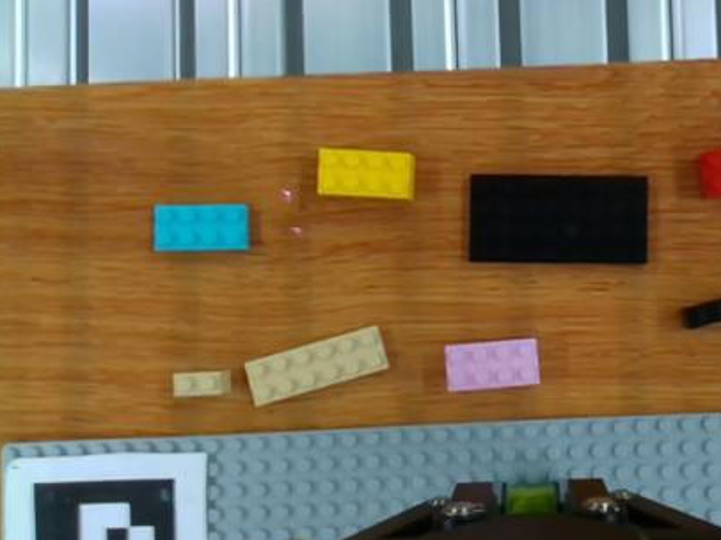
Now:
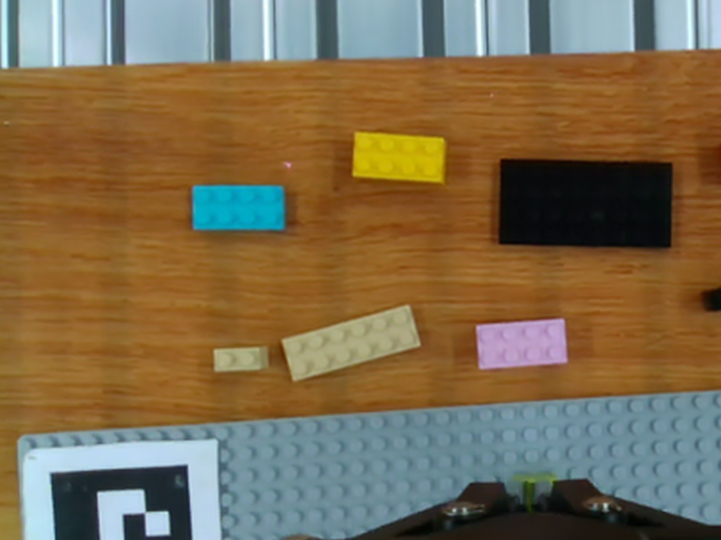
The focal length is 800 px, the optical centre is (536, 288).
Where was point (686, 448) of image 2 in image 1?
[671, 473]
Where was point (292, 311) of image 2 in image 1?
[255, 334]
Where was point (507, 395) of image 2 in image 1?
[480, 416]
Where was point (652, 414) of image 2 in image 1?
[636, 437]
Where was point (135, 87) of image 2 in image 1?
[98, 107]
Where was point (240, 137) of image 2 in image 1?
[204, 156]
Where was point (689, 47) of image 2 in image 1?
[664, 57]
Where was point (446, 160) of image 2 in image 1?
[415, 176]
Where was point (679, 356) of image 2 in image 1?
[657, 376]
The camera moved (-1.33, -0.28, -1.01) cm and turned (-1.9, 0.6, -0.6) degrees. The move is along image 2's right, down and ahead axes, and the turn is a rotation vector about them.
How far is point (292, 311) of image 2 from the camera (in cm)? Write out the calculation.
In image 1: (255, 334)
Lens distortion: small
Without the rotation = (255, 334) rotated by (1.9, -0.6, 0.6) degrees = (246, 305)
Shift in x = 246 − 292 = -46 px
Pixels from centre = 246 − 536 = -290 px
Depth = (focal length × move right − pixels from centre × move ahead) ÷ shift = (800 × (-1.33) − (-290) × (-1.01)) ÷ (-46) = (-1064 − 292.9) ÷ (-46) = -1356.9 ÷ (-46) = 29.5 cm
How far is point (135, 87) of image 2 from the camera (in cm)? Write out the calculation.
In image 1: (98, 107)
Lens distortion: small
Without the rotation = (98, 107) rotated by (1.9, -0.6, 0.6) degrees = (85, 73)
Shift in x = 85 − 135 = -50 px
Pixels from centre = 85 − 536 = -451 px
Depth = (focal length × move right − pixels from centre × move ahead) ÷ shift = (800 × (-1.33) − (-451) × (-1.01)) ÷ (-50) = (-1064 − 455.51) ÷ (-50) = -1519.51 ÷ (-50) = 30.4 cm
